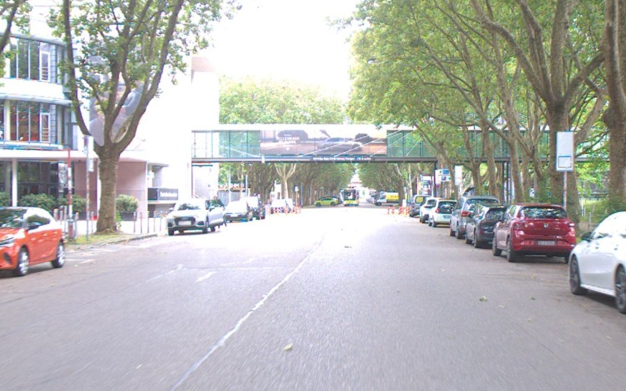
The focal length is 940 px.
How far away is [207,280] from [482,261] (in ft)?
28.4

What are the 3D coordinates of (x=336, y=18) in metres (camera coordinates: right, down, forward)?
(1.10, -7.63, 42.74)

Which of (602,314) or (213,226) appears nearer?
(602,314)

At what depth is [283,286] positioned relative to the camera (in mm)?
16686

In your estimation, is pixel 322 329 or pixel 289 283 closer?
pixel 322 329

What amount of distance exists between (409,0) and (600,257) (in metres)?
28.5

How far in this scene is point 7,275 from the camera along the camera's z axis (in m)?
21.5

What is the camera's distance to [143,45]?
153 ft

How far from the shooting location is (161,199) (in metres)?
76.8

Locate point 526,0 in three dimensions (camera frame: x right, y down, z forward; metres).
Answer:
(8.45, -7.37, 36.77)

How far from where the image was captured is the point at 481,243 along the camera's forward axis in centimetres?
3084

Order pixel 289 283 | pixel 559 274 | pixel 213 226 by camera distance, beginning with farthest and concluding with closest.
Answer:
pixel 213 226 → pixel 559 274 → pixel 289 283

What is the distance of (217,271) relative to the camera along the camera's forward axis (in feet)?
69.1

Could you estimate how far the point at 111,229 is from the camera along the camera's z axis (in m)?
41.7

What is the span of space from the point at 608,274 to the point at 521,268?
7.83 m

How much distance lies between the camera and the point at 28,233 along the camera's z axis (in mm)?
20946

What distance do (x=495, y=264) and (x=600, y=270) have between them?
27.7 ft

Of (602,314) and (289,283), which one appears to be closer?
(602,314)

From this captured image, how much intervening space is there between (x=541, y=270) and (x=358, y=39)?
31.9 metres

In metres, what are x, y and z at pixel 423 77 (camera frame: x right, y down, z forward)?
(6.72, -6.81, 56.77)

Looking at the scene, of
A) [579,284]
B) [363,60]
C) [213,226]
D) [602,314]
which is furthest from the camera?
[363,60]

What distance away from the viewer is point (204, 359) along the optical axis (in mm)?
9069

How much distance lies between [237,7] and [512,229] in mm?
26289
